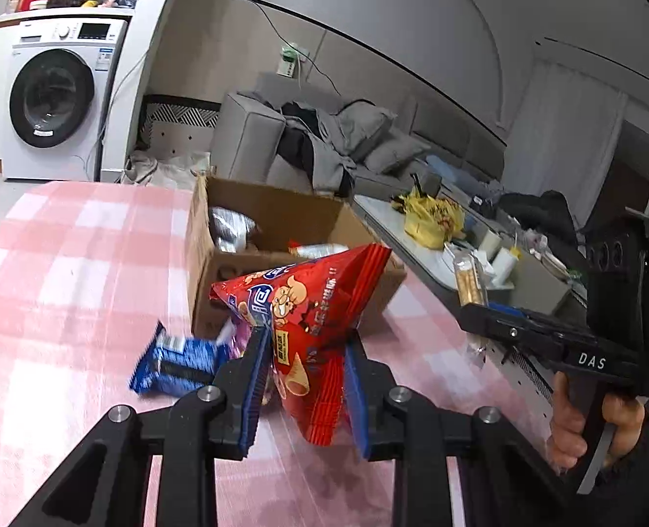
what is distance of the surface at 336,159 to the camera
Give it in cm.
~153.0 cm
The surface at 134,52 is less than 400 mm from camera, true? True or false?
false
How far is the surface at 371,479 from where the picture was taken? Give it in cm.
~18.9 cm
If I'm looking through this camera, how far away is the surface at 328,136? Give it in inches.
~65.1 in
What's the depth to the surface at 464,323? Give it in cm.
~18.7 cm
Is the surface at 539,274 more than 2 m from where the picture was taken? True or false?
false
